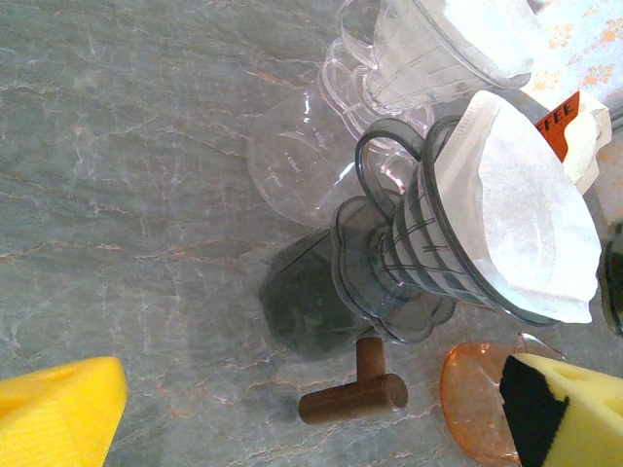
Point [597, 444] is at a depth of 64 millimeters.
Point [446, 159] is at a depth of 160 millimeters.
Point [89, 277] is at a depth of 230 millimeters.
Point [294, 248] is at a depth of 318 millimeters.
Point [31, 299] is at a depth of 211 millimeters.
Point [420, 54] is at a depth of 193 millimeters.
